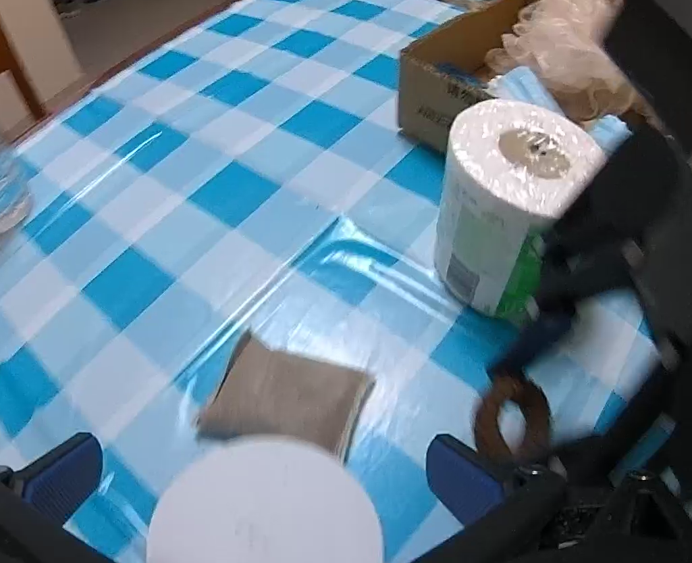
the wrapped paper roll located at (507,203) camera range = 24.4cm
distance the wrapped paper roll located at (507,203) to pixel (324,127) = 23.3cm
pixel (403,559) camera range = 23.4cm
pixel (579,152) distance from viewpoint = 26.6cm
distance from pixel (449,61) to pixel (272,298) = 26.9cm
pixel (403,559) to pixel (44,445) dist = 23.0cm
